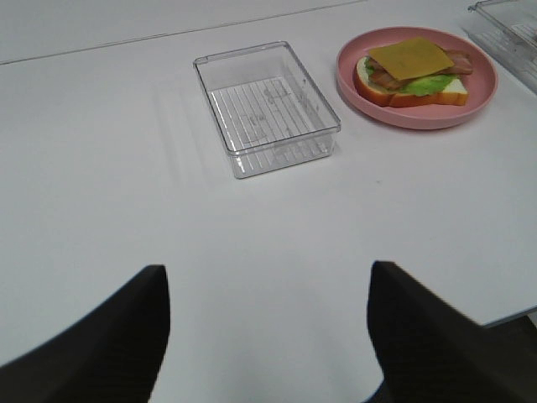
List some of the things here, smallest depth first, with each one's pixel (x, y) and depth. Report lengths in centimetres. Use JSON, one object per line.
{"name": "bread slice", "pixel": [455, 93], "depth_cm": 53.5}
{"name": "green lettuce", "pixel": [430, 85], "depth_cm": 53.9}
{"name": "clear plastic basket", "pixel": [269, 114], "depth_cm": 55.1}
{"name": "pink plate", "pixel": [482, 86], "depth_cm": 55.3}
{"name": "yellow cheese slice", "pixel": [417, 57], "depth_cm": 55.9}
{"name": "bacon strip", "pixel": [461, 60], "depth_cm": 56.7}
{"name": "clear plastic basket", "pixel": [506, 29], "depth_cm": 58.2}

